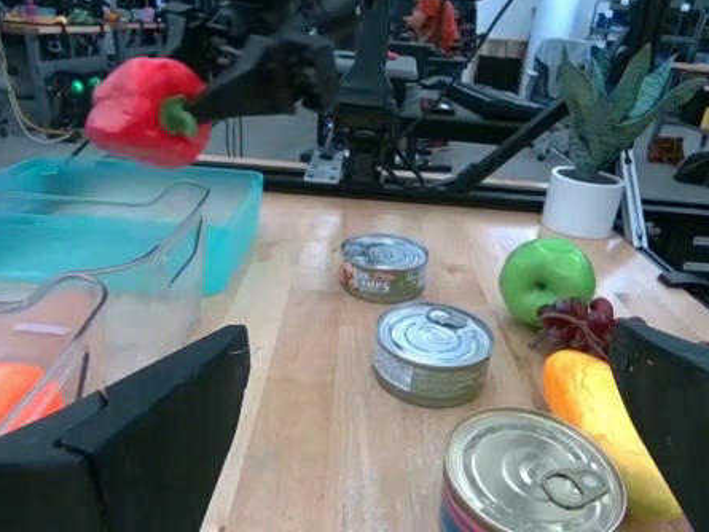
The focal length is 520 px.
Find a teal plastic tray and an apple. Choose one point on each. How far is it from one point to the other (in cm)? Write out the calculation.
Teal plastic tray: at (11, 239), depth ≈ 43.3 cm
Apple: at (545, 274), depth ≈ 44.0 cm
Gap in the image plane ≈ 45.5 cm
Depth gap = 44.0 - 43.3 = 0.7 cm
Straight-line distance = √(gap in the image plane² + depth gap²) = √(45.5² + 0.7²) = 45.5 cm
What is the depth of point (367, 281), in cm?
47.8
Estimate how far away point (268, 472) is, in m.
0.298
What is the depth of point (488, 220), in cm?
73.0
